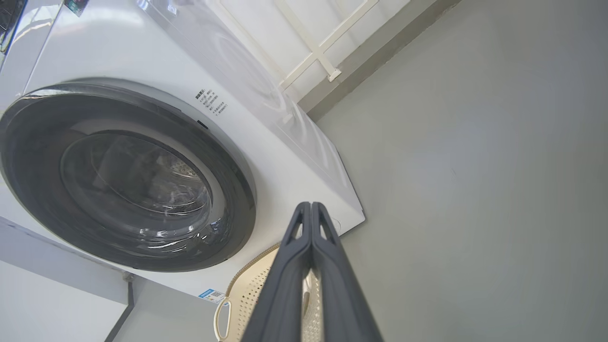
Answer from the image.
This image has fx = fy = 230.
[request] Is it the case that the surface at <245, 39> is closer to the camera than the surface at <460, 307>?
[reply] No
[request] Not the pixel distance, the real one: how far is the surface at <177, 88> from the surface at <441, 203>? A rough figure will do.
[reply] About 54 cm.
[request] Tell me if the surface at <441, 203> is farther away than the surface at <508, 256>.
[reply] Yes
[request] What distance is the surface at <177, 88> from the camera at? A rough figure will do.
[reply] That's 36 cm.
